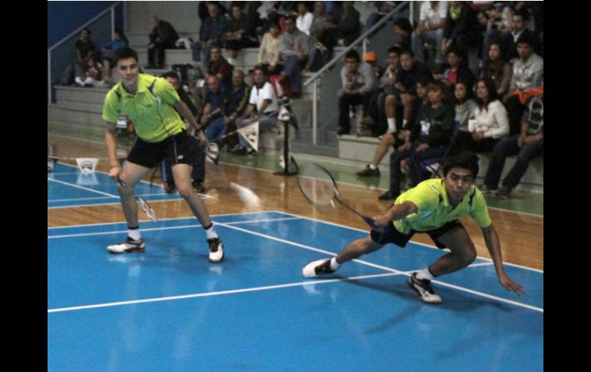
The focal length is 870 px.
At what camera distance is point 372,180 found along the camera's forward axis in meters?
13.8

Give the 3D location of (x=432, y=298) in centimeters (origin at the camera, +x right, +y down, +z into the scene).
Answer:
(104, 86, 667)

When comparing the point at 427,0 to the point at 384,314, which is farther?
the point at 427,0

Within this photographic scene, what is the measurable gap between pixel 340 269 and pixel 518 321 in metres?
2.02

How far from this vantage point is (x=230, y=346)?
5.51 meters

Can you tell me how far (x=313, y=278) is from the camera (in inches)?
294

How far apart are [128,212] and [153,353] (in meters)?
3.13

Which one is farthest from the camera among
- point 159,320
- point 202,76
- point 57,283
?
point 202,76

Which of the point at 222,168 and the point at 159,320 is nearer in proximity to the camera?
the point at 159,320

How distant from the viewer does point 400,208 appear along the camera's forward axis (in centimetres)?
576

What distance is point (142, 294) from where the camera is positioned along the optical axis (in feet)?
22.4

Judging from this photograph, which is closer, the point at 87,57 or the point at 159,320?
the point at 159,320

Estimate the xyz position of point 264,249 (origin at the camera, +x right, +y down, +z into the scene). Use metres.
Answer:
(-0.31, 0.63, 8.68)

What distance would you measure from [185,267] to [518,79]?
6756 mm

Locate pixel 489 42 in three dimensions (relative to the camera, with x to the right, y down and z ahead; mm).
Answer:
(3004, -2225, 13555)

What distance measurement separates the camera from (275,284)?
7.24 metres

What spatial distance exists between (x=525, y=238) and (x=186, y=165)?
3.83 metres

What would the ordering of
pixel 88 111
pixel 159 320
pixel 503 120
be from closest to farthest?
pixel 159 320 < pixel 503 120 < pixel 88 111

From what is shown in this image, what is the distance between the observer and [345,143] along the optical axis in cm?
1590

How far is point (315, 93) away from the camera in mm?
16500

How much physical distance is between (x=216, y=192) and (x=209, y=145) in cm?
252

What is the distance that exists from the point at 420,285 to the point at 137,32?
21.3 meters

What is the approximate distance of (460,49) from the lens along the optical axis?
13516mm
